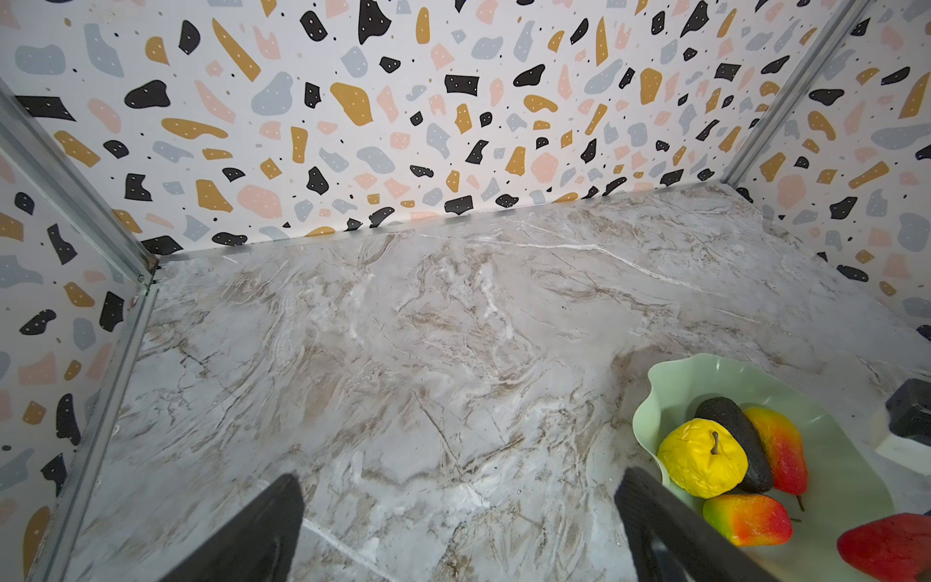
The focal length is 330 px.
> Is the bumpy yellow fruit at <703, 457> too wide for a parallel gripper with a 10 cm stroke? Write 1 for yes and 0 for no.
0
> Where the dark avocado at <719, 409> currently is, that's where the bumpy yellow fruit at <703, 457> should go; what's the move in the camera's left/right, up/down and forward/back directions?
5.4 cm right, 2.9 cm up and 4.8 cm forward
